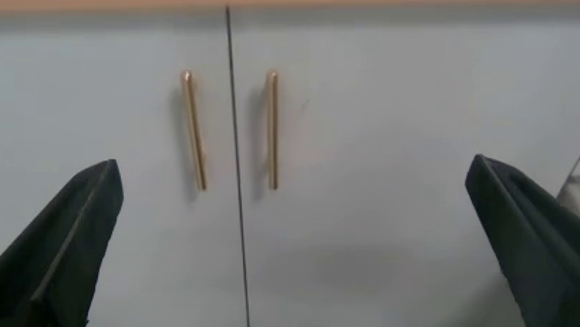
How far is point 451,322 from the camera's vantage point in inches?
32.92

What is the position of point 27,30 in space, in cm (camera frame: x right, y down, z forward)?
(-23.8, -12.1, 41.0)

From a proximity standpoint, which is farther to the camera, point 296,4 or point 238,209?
point 238,209

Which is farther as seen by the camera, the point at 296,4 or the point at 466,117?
the point at 466,117

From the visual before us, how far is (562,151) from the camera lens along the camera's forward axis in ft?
1.877

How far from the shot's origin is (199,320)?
784 millimetres

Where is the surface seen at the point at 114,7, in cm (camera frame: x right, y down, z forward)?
(-15.3, -13.5, 40.1)

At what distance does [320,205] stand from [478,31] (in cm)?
27.2

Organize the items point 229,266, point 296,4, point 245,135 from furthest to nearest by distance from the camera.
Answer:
point 229,266 > point 245,135 > point 296,4

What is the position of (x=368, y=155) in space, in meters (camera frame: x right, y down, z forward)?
(0.091, -0.009, 0.551)

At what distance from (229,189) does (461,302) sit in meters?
0.475

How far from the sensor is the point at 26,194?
55.3 cm

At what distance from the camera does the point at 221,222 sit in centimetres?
61.3

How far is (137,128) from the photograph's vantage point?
0.499m

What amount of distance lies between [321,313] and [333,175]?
1.074 ft

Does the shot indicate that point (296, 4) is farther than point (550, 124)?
No

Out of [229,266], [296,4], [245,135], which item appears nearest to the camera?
[296,4]

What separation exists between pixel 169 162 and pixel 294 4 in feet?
0.773

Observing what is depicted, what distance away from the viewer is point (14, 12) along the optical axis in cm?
39.6

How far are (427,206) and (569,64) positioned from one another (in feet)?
0.754

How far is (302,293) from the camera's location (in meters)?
0.743

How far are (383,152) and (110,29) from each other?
322 millimetres

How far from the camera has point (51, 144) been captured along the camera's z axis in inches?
19.83
